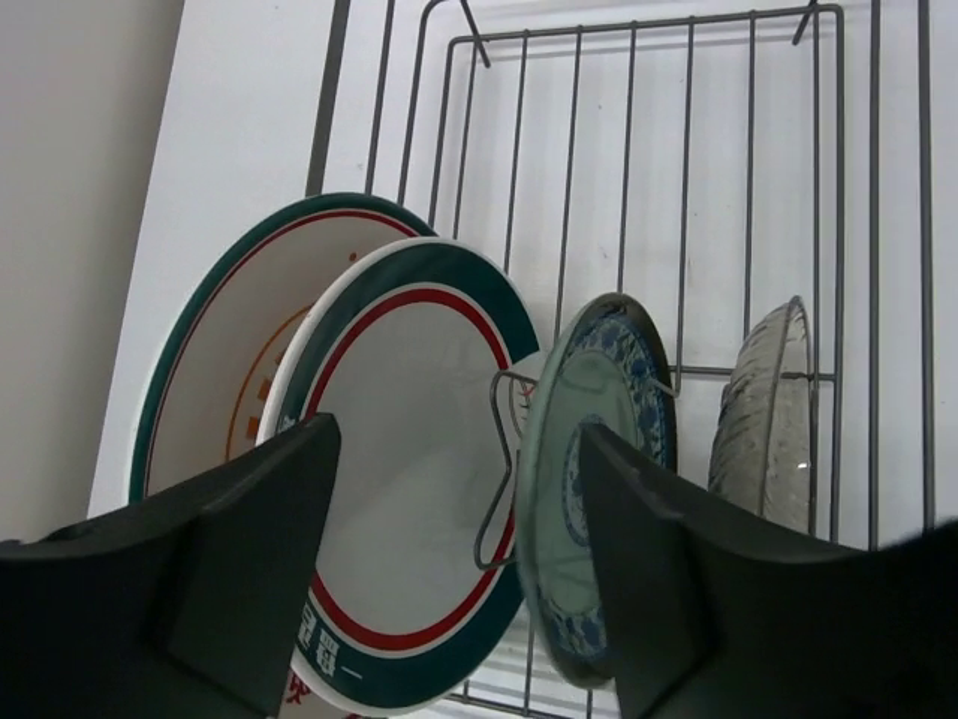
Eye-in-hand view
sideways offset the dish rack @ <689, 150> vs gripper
12.1cm to the right

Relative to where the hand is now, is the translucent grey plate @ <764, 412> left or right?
right

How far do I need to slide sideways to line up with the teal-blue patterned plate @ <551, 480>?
3.2cm to the right

